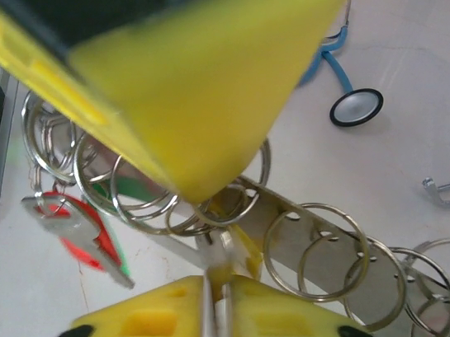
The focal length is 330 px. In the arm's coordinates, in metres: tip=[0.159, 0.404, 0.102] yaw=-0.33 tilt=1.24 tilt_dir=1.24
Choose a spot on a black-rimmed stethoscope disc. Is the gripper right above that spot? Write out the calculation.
Black-rimmed stethoscope disc: pixel (358, 105)
Going straight down, the gripper lands at: (216, 292)
Gap right in the image ≈ 0.130 m
Gap up in the image ≈ 0.208 m
Image right, in the arm's axes = (cos(yaw), sin(yaw)) = (cos(-0.33), sin(-0.33)) = (0.946, -0.324)
Image up, in the arm's axes = (-sin(yaw), cos(yaw)) = (0.324, 0.946)
Move = gap right * image right + gap up * image up = 0.130 * (0.946, -0.324) + 0.208 * (0.324, 0.946) = (0.190, 0.155) m
Target = tip + move = (0.159, 0.404) + (0.190, 0.155) = (0.349, 0.559) m
Distance to move = sqrt(0.190^2 + 0.155^2) = 0.245 m
Lined up (within 0.02 m)? 0.245 >= 0.02, so no
